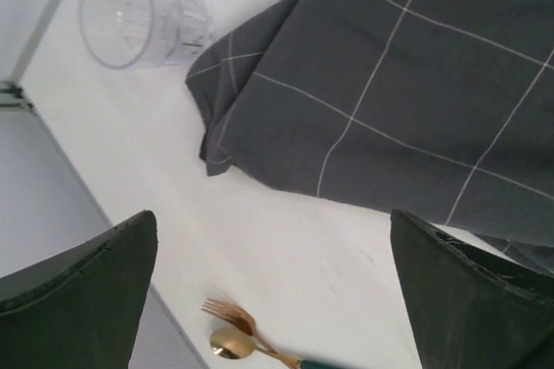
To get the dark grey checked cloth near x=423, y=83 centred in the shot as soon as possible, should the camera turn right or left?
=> right
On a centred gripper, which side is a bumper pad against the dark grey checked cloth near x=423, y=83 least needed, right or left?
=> left
